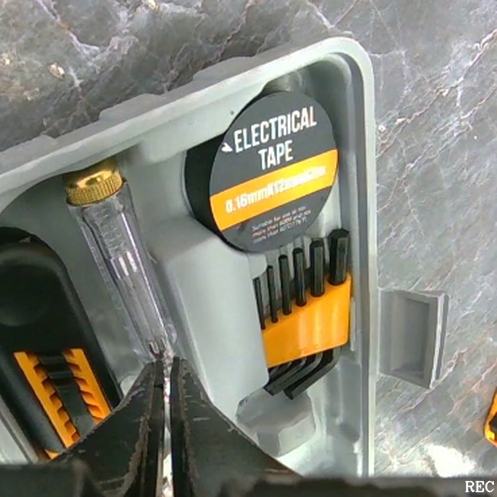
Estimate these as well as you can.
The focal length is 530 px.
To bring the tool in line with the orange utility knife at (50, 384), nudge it left.
